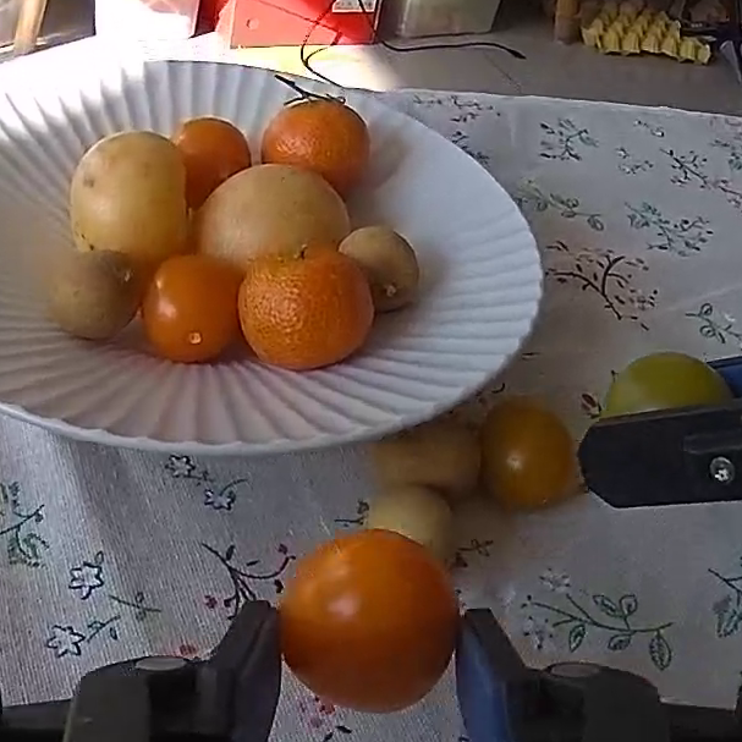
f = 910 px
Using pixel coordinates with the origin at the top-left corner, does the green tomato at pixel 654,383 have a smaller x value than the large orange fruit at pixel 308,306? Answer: no
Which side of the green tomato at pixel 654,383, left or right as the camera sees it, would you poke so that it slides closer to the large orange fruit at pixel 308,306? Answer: right
